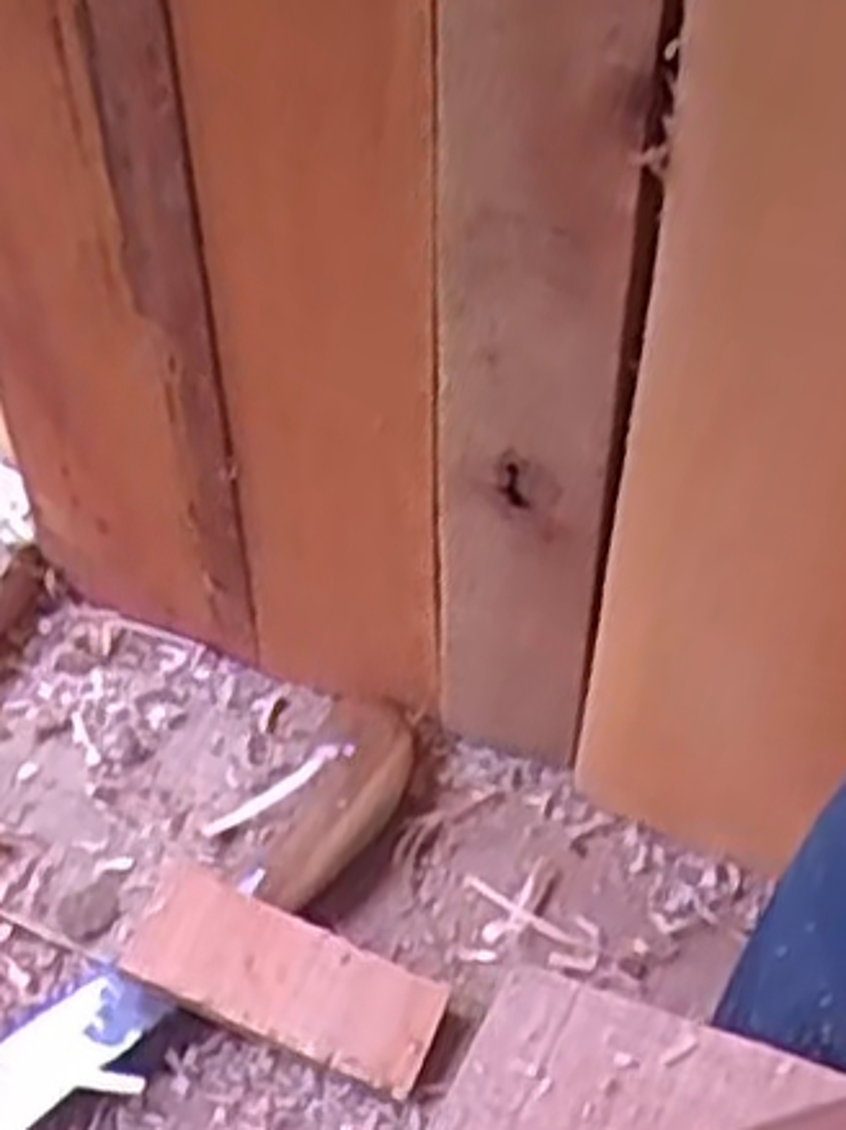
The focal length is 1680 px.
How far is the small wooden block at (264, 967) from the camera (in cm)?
62.8
